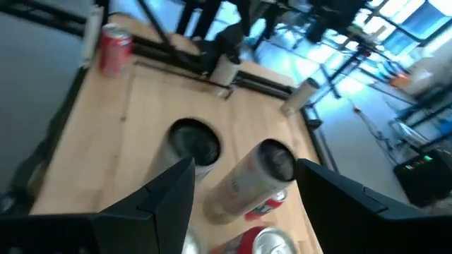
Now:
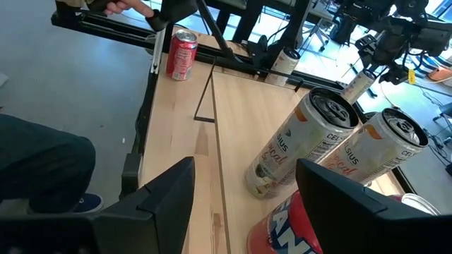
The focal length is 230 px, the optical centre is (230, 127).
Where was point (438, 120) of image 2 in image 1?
[393, 124]
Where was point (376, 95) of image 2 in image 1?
[340, 96]
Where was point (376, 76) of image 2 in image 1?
[320, 86]
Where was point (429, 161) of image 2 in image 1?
[380, 162]
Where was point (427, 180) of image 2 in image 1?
[375, 179]
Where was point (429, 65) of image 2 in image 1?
[391, 72]
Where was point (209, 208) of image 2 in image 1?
hidden
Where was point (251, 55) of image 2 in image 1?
[201, 53]
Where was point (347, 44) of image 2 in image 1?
[319, 43]
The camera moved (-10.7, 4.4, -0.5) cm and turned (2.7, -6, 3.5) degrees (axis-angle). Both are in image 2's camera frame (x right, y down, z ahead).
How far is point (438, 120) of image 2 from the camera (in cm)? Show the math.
In image 1: (393, 124)
Lens distortion: small
Corrected for the turn = (393, 124) rotated by (-2.7, 6, -3.5) degrees = (432, 123)
Disparity in x = 432 - 438 = -6 px, too small to triangulate
Estimated depth ≈ 337.8 cm
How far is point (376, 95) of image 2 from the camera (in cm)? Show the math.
In image 1: (340, 96)
Lens distortion: small
Corrected for the turn = (340, 96) rotated by (-2.7, 6, -3.5) degrees = (369, 98)
Disparity in x = 369 - 376 = -7 px, too small to triangulate
Estimated depth ≈ 322.0 cm
